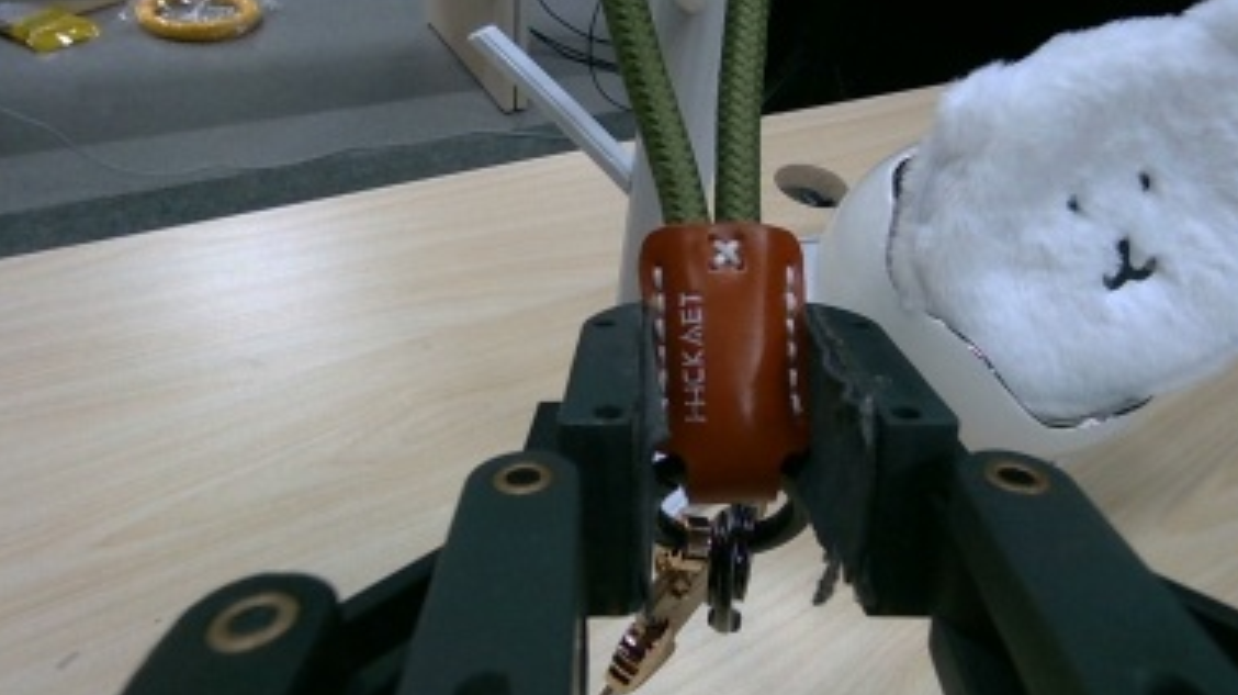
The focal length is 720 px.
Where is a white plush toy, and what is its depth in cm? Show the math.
Pixel: (1091, 205)
Endpoints: (1021, 63), (1118, 411)
Apparent size = √((1118 - 1021)² + (411 - 63)²) = 361 px
Real size ≈ 12.2 cm
Depth = focal length · real size / apparent size = 720 · 12.2 / 361 = 24.3 cm
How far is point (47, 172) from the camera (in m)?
1.358
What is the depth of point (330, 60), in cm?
182.9
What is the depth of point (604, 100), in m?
1.882
